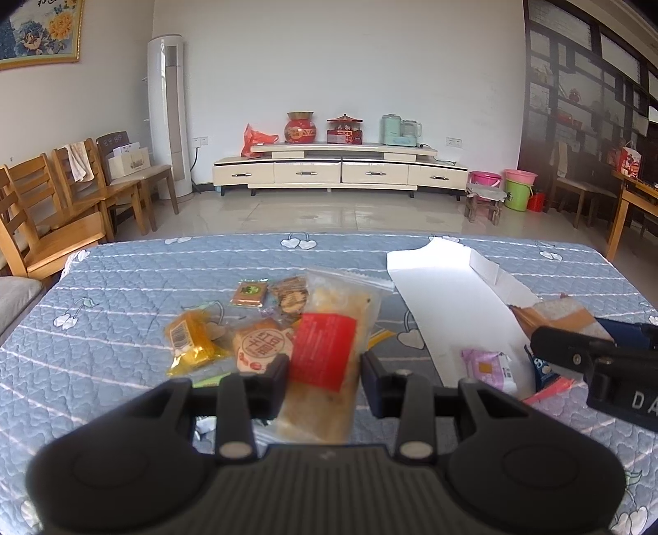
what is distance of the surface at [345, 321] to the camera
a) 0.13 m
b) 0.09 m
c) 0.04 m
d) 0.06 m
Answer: a
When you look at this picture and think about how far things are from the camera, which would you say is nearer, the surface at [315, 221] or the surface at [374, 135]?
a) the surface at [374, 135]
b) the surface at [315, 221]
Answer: b
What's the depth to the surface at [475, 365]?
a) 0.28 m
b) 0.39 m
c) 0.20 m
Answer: a
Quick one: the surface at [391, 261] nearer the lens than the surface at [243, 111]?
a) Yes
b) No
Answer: a
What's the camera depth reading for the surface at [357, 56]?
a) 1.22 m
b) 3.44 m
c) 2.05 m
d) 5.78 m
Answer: c
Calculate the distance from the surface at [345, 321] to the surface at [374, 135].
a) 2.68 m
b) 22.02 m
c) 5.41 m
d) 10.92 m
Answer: a
